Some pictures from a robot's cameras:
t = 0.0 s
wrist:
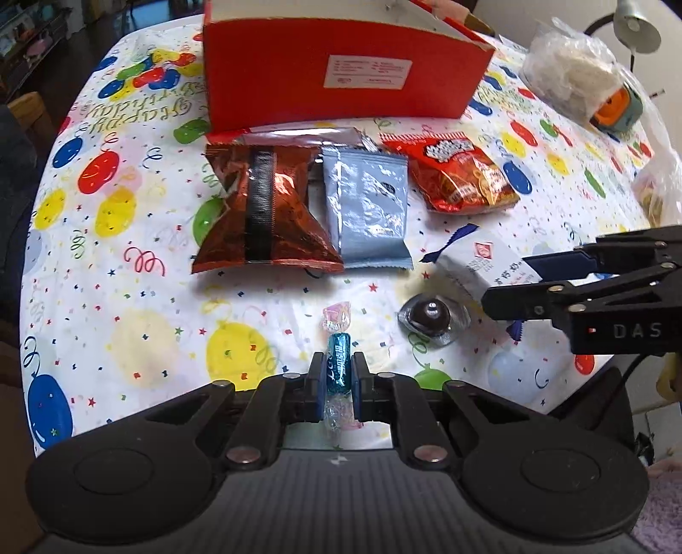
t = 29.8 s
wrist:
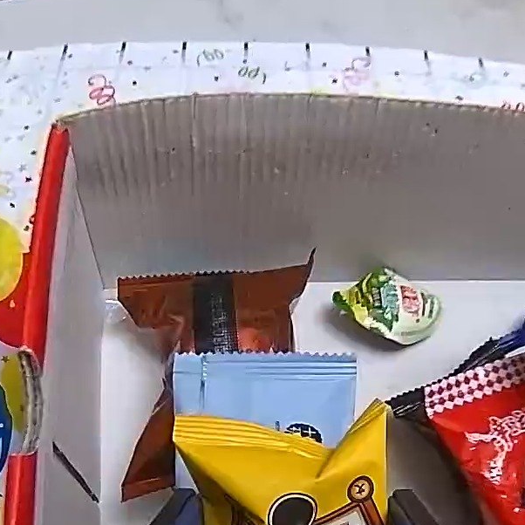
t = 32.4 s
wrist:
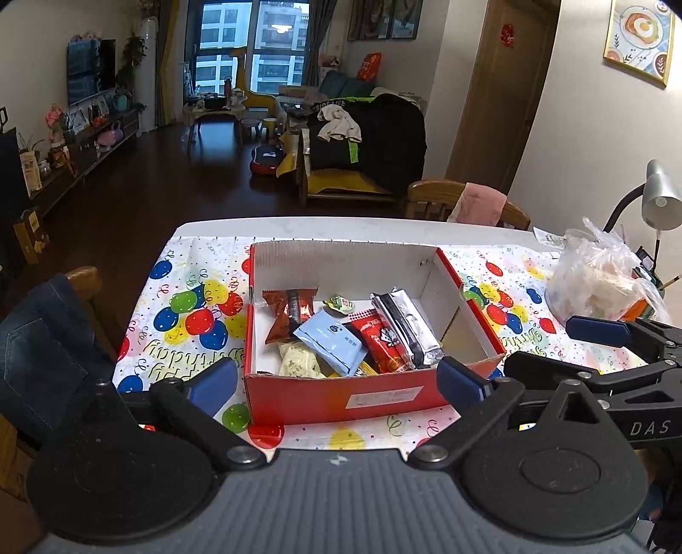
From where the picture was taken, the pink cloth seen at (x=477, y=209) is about 965 millimeters away.
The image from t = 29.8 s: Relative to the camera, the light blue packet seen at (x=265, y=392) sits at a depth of 209 millimeters.
